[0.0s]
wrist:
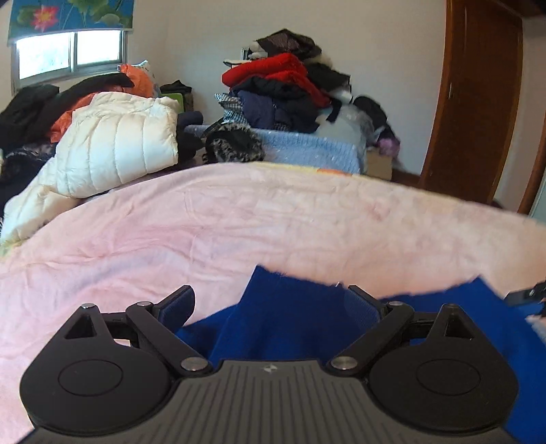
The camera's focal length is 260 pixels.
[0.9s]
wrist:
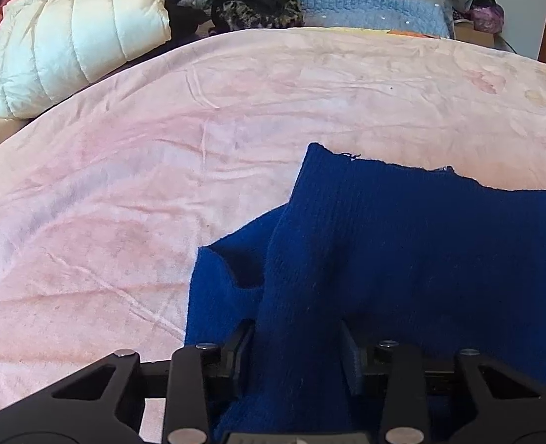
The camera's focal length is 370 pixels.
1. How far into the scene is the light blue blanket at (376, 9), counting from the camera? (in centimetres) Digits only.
62.3
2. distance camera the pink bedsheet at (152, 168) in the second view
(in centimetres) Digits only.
25.8
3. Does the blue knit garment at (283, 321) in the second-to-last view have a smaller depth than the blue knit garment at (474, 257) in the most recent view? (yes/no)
no
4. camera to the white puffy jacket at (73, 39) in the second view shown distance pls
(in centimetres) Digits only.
38.5
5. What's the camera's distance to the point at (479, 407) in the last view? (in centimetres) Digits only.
6.0
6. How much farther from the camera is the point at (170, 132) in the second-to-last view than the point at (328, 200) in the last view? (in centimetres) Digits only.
27.1
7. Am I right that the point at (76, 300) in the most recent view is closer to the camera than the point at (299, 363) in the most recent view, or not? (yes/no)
no
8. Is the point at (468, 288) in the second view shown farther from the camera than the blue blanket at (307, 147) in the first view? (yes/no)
no
